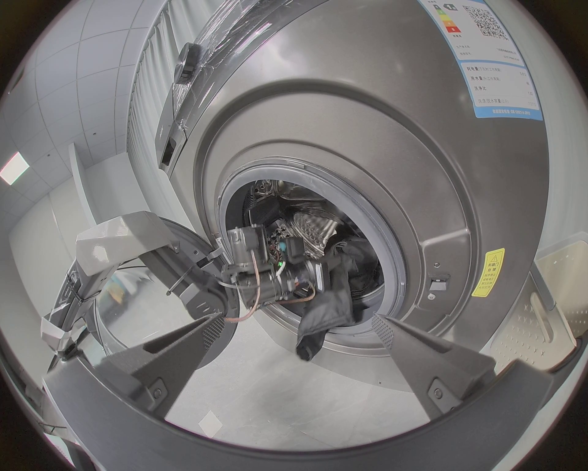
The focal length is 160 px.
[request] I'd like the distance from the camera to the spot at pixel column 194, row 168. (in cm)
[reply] 23.3 centimeters
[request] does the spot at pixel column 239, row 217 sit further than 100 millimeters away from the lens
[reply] yes
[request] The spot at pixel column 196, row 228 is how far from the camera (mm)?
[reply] 377 millimeters
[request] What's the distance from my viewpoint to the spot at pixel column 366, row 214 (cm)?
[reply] 13.0 centimeters
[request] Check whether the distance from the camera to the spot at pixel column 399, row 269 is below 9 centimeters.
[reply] no
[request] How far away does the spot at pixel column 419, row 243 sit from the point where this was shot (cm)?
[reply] 11.7 centimeters
